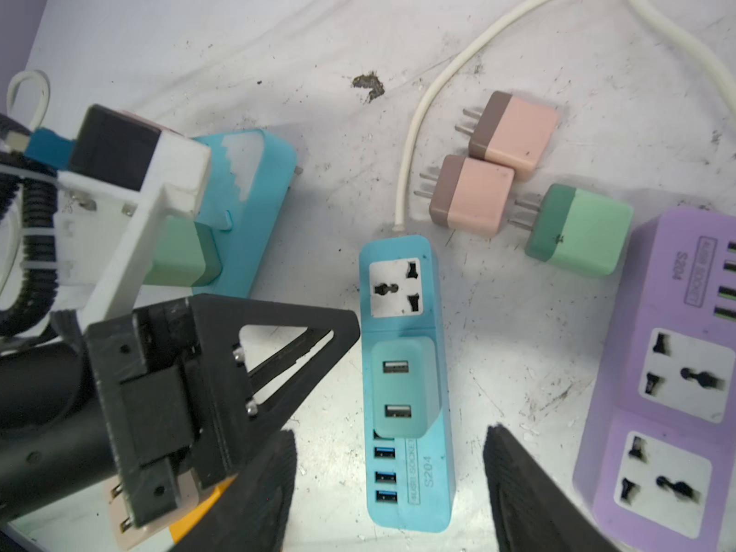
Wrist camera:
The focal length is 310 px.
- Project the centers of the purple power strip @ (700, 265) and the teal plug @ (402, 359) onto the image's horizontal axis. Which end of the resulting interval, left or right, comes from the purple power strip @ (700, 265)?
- right
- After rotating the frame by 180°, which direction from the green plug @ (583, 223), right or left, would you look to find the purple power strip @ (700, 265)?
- left
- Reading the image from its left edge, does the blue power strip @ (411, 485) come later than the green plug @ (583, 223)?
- no
